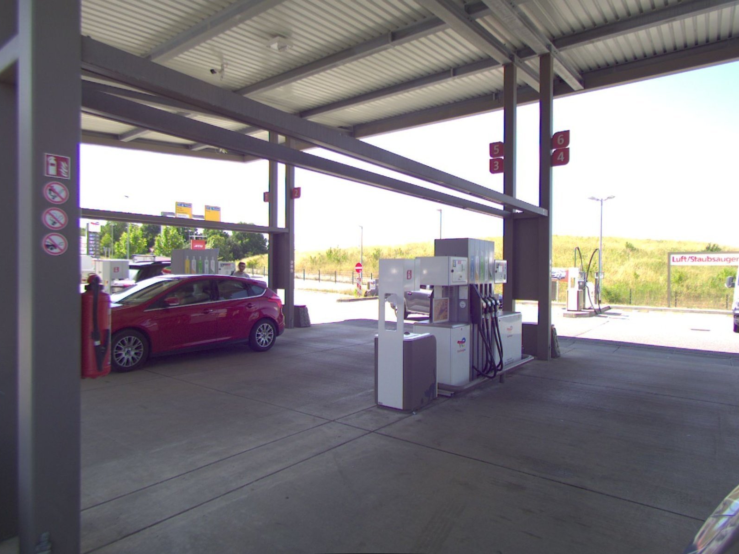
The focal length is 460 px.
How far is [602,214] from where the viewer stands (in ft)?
71.6

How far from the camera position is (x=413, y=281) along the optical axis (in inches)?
205

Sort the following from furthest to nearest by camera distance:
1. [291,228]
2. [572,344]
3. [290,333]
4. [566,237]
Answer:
[566,237], [291,228], [290,333], [572,344]

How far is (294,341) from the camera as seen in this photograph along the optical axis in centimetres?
1035

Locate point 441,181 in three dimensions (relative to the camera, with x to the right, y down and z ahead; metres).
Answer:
(0.84, -1.07, 5.32)

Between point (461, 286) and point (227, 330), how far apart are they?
174 inches

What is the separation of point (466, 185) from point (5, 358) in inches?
317

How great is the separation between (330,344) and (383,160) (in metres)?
6.31

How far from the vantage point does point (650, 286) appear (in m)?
39.6

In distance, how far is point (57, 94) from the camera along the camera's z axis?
2.12 meters

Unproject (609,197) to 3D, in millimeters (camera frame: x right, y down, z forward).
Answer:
(11353, -3622, 21550)

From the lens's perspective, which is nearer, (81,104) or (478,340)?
(81,104)

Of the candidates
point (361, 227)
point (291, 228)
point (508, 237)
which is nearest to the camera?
point (508, 237)

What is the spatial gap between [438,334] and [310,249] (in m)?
69.4

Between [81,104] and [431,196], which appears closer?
[81,104]

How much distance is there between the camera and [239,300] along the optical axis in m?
8.55

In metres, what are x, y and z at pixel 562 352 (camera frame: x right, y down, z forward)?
(3.76, 1.43, 8.93)

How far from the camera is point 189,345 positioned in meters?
7.73

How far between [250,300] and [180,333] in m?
1.50

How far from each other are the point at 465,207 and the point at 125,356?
5.61 metres

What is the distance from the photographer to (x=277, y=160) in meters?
4.26

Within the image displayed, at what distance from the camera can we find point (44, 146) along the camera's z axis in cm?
208

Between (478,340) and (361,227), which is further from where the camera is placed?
(361,227)
